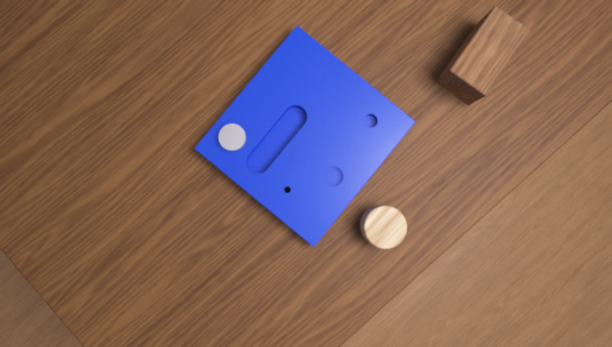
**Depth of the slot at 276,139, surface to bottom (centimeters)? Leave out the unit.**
1.2

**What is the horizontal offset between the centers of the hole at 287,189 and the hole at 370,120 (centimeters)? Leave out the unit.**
11.3

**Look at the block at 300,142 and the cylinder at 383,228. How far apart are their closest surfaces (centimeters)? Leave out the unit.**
2.1

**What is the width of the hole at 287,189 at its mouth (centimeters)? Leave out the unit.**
0.7

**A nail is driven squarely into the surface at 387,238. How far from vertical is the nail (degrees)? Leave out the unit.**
0

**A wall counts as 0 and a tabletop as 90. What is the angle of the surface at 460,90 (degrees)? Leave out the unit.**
0

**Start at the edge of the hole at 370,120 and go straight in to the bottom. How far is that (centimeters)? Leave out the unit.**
0.9

